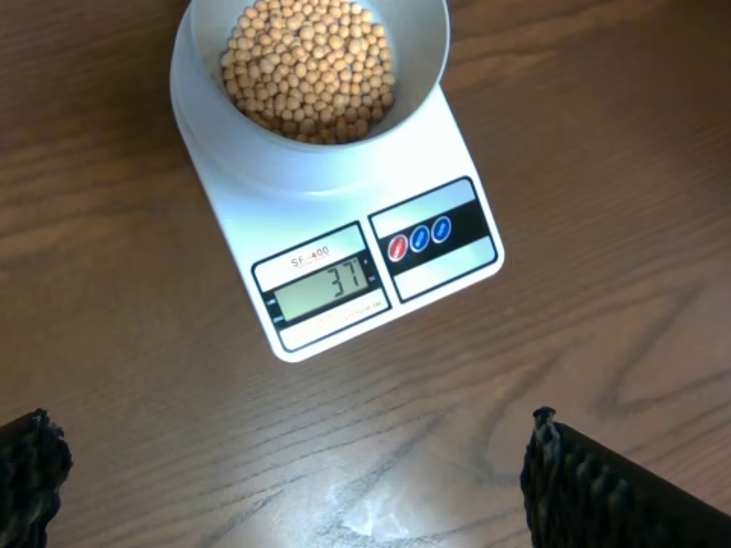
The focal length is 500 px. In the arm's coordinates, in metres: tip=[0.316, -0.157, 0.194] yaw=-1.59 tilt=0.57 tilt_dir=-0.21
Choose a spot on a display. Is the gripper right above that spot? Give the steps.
Display: pixel (334, 282)
Spot straight below the gripper: (258, 364)
Offset right in the picture ≈ 0.042 m
Offset up in the picture ≈ 0.049 m
Picture right, in the arm's axes = (cos(yaw), sin(yaw)) = (cos(-1.59), sin(-1.59)) = (-0.019, -1.000)
Picture up, in the arm's axes = (-sin(yaw), cos(yaw)) = (1.000, -0.019)
Move = offset right × picture right + offset up × picture up = 0.042 × (-0.019, -1.000) + 0.049 × (1.000, -0.019) = (0.048, -0.043) m
New position = tip + move = (0.316, -0.157) + (0.048, -0.043) = (0.364, -0.200) m
Distance to move = √(0.048² + (-0.043)²) = 0.064 m
Lined up (within 0.02 m)? 0.064 ≥ 0.02, so no
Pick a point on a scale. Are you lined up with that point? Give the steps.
Scale: pixel (358, 223)
Spot straight below the gripper: (258, 364)
Offset right in the picture ≈ 0.055 m
Offset up in the picture ≈ 0.083 m
Picture right, in the arm's axes = (cos(yaw), sin(yaw)) = (cos(-1.59), sin(-1.59)) = (-0.019, -1.000)
Picture up, in the arm's axes = (-sin(yaw), cos(yaw)) = (1.000, -0.019)
Move = offset right × picture right + offset up × picture up = 0.055 × (-0.019, -1.000) + 0.083 × (1.000, -0.019) = (0.082, -0.057) m
New position = tip + move = (0.316, -0.157) + (0.082, -0.057) = (0.398, -0.214) m
Distance to move = √(0.082² + (-0.057)²) = 0.100 m
Lined up (within 0.02 m)? 0.100 ≥ 0.02, so no
